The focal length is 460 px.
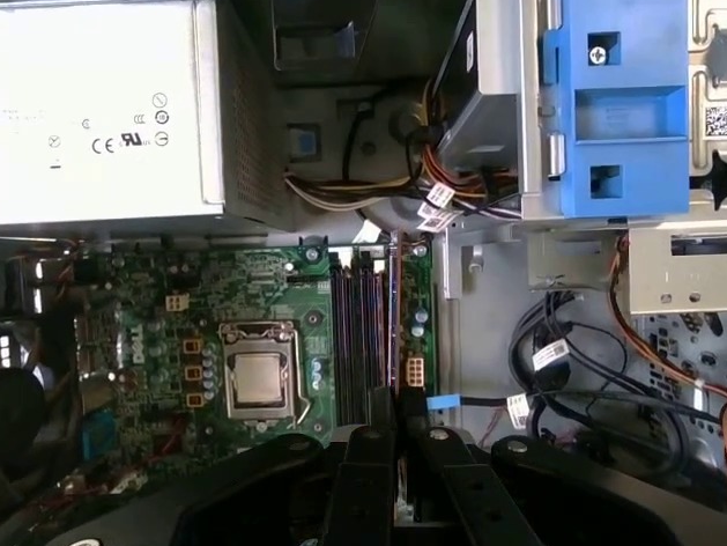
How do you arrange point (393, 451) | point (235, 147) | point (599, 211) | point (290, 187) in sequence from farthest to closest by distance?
point (290, 187)
point (235, 147)
point (599, 211)
point (393, 451)

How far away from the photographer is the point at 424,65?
0.277 metres

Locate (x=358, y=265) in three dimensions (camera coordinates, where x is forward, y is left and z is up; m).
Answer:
(0.297, 0.003, 0.005)

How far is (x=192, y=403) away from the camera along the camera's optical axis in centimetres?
30.6

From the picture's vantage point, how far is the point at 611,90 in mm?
151

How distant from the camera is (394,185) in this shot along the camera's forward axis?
0.307m

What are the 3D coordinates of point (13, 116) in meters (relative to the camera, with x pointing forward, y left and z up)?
(0.163, 0.126, 0.056)

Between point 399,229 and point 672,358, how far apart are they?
194 mm

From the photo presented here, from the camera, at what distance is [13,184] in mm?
164

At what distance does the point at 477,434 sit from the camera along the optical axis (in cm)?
32.7

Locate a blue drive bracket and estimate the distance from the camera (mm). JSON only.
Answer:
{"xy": [615, 105], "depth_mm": 155}

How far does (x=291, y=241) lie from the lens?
315 millimetres

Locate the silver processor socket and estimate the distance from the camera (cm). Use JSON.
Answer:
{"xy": [259, 384], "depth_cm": 30.6}

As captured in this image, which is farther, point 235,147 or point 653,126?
point 235,147

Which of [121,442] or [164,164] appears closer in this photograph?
[164,164]

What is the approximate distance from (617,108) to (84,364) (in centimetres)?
34.0

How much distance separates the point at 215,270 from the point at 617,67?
25.1 cm

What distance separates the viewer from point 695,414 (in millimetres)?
254

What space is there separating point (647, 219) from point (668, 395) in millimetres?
195
